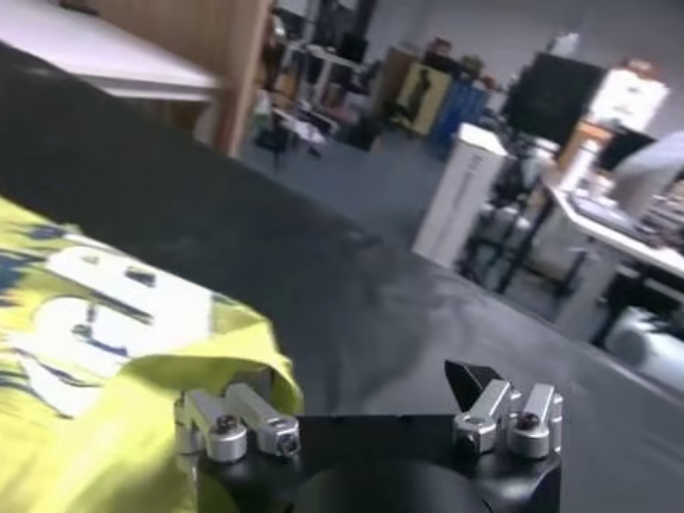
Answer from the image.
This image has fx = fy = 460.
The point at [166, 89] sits 41.4 in from the camera.
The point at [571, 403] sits 15.7 in from the camera.
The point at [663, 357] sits 88.4 in from the camera.
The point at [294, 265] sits 17.3 in from the camera.
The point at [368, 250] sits 21.0 in from the camera.
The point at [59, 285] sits 9.0 in from the camera.
